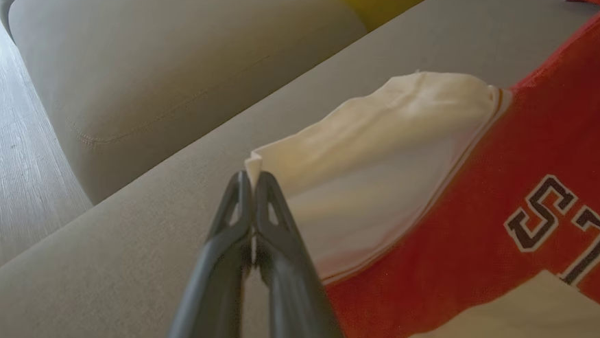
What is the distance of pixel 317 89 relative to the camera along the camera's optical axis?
368mm

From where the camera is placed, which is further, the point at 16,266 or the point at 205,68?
the point at 205,68

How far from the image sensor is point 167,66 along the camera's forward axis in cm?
48.6

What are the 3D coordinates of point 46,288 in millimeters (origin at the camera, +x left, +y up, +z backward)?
(197, -95, -238)

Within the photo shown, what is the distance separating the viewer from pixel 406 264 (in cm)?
21.7

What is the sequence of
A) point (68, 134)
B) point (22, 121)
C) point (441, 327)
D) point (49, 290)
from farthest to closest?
point (22, 121)
point (68, 134)
point (49, 290)
point (441, 327)

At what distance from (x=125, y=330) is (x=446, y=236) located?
0.213 m

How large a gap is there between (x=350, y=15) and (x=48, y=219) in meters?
0.859

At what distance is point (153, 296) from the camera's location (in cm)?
22.2

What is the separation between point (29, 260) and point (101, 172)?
0.190 meters

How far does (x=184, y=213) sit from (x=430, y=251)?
0.181 meters

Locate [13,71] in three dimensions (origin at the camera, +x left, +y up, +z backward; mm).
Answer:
(1353, 459, -1372)

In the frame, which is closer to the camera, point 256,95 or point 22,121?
point 256,95

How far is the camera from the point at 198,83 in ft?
1.568

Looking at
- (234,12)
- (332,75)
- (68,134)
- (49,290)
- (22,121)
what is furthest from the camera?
(22,121)

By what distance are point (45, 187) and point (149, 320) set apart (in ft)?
2.923

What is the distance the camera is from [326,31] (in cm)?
59.5

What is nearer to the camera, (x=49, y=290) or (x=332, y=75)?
(x=49, y=290)

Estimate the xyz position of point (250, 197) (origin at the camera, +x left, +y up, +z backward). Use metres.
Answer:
(0.014, -0.008, -0.093)

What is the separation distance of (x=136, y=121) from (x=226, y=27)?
0.233m

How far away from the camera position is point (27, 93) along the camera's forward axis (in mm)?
1213

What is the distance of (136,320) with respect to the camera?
21.1 cm

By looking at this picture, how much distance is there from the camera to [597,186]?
0.236 meters
